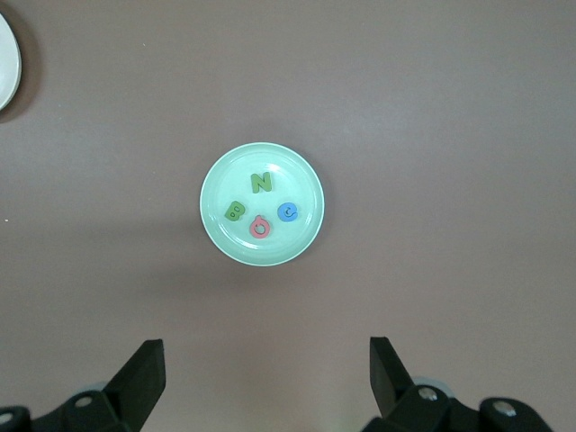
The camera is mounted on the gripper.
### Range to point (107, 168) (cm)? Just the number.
57.6

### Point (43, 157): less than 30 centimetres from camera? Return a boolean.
False

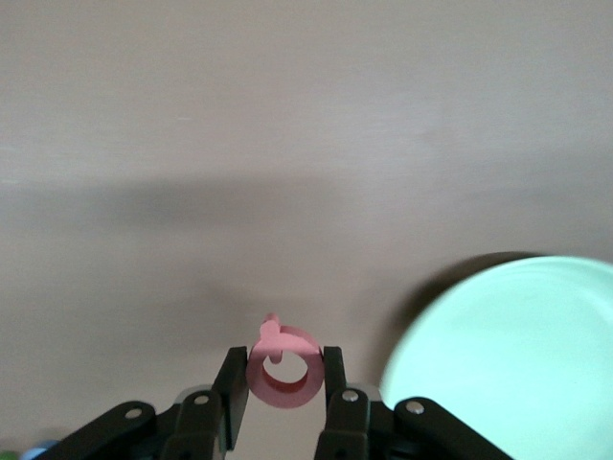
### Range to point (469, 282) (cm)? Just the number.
21.9

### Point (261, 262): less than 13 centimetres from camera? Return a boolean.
False

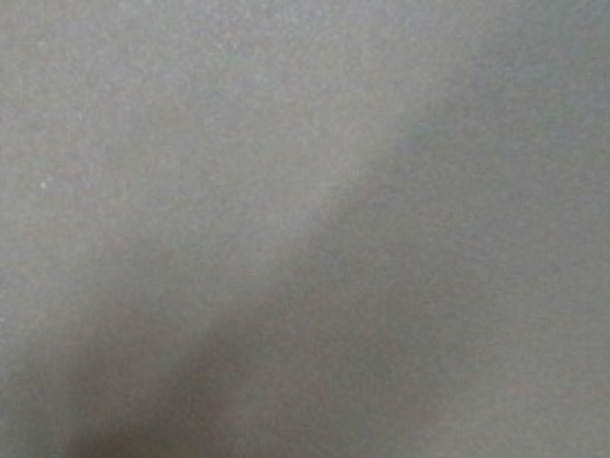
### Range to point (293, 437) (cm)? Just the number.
15.4

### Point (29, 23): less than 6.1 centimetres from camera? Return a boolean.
False

